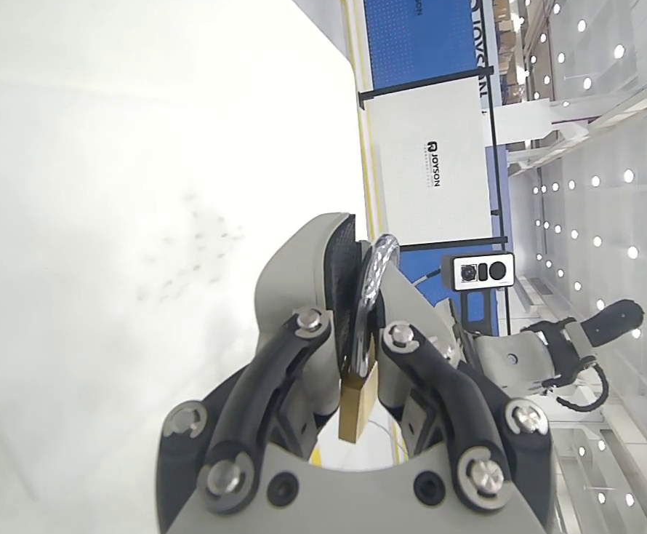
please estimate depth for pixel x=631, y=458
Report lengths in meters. Roughly 4.092 meters from the viewpoint.
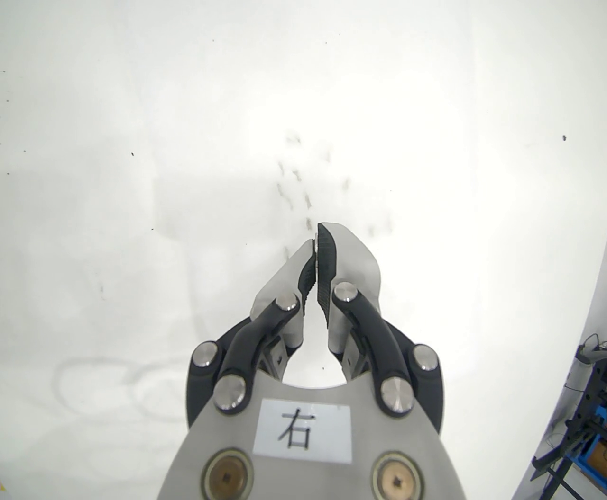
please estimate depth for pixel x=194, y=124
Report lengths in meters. Roughly 0.117 meters from the viewpoint.
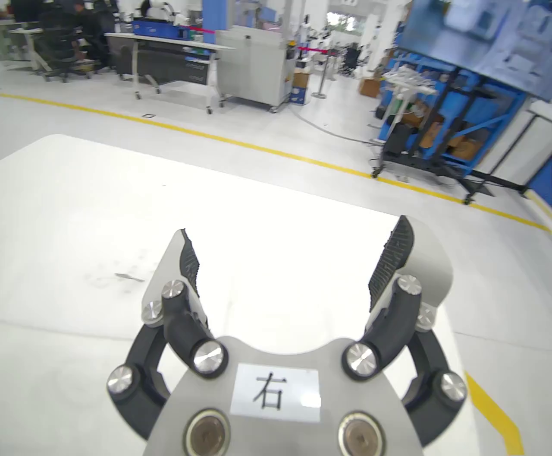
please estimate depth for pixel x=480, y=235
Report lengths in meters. Roughly 1.529 meters from the viewpoint.
